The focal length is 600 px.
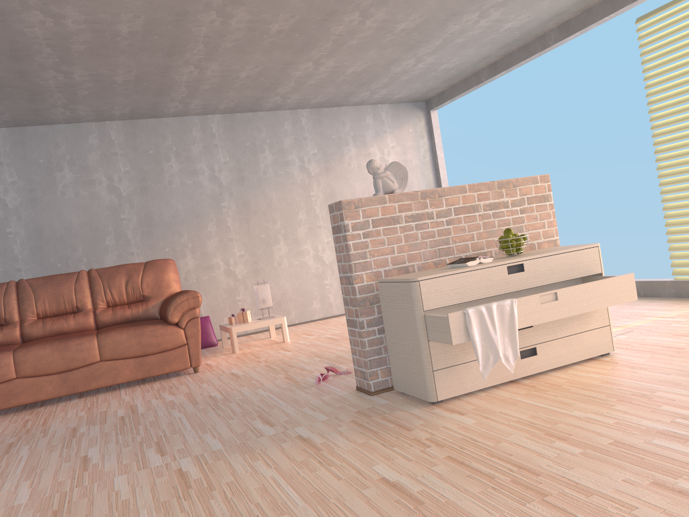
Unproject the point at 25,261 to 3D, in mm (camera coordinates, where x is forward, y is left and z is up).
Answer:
(5845, 3127, -30)

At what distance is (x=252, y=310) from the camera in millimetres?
6669

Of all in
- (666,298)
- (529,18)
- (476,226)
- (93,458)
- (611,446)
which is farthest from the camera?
(529,18)

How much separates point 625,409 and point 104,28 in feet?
12.3

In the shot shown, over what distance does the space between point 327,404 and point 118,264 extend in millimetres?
3811

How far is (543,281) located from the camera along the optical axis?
308cm

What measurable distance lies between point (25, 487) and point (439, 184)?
597 centimetres

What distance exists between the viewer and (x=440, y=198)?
3.40 m

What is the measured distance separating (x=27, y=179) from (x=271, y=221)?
2.50 meters

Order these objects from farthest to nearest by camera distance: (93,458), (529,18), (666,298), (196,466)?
1. (529,18)
2. (666,298)
3. (93,458)
4. (196,466)

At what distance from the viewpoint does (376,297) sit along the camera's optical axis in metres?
3.23

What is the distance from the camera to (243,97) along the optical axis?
6082 millimetres

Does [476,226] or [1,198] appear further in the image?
[1,198]

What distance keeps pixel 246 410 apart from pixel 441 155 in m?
5.08

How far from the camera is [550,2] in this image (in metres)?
4.74

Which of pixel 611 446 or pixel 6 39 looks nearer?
pixel 611 446

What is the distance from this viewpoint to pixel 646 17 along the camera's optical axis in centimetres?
459

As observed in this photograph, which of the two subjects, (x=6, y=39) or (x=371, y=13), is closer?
(x=6, y=39)

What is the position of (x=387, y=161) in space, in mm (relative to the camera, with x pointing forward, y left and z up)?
(7373, -528, 1193)

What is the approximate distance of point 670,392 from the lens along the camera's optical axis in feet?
8.16

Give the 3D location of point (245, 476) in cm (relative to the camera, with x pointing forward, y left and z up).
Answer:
(229, 38, -84)

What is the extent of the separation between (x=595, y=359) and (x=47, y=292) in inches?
167

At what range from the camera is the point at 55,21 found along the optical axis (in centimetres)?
370
